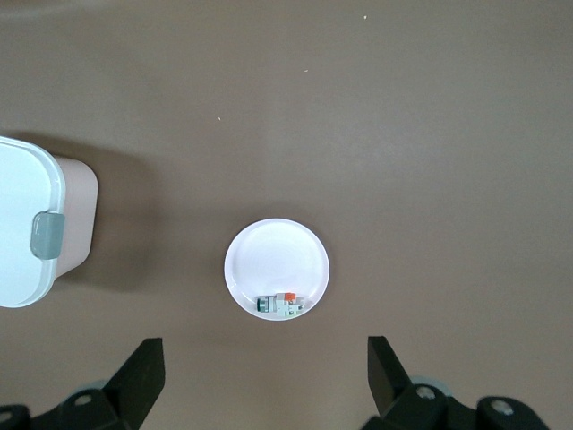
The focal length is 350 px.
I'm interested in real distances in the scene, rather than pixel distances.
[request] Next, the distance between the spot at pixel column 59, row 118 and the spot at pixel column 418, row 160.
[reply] 63.3 centimeters
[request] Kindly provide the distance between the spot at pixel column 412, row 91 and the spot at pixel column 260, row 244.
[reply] 36.7 centimeters
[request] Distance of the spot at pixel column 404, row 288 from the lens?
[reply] 62.2 centimeters
